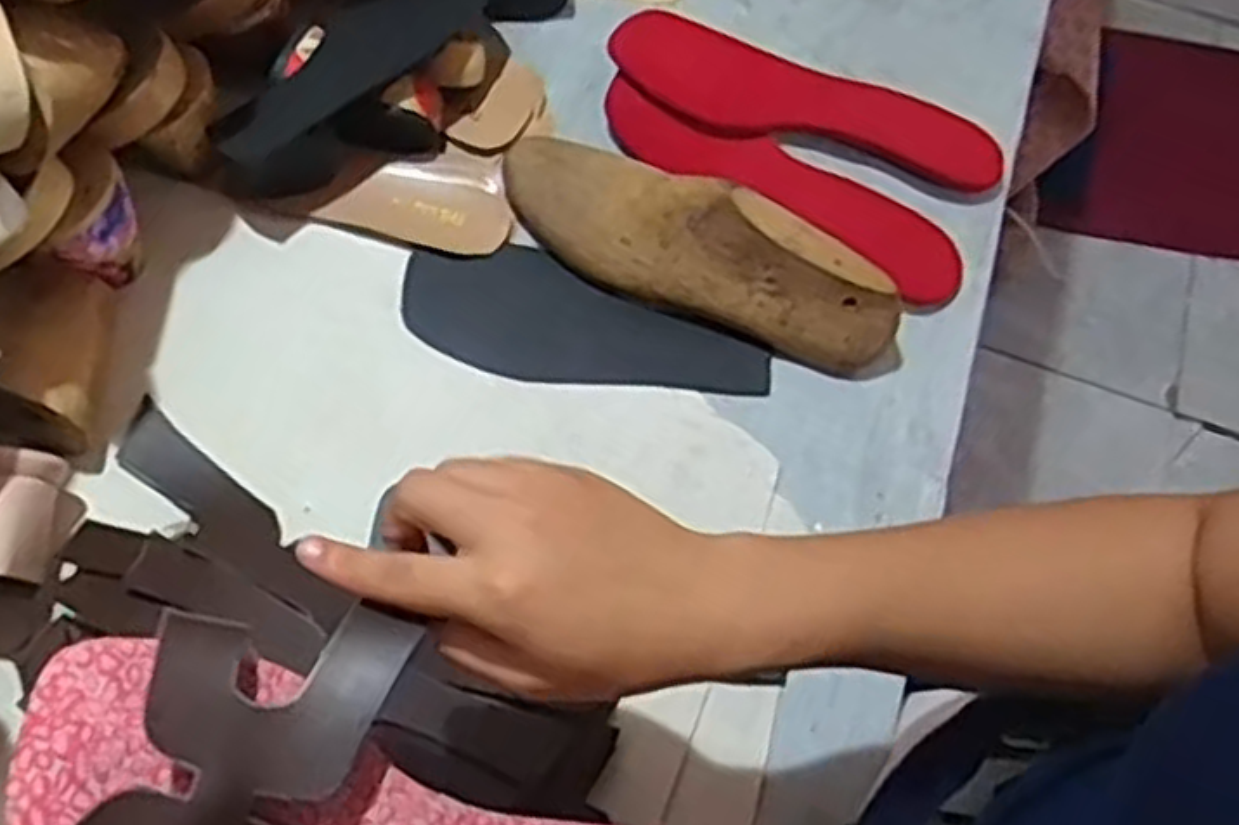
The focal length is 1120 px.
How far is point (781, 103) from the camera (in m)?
0.67
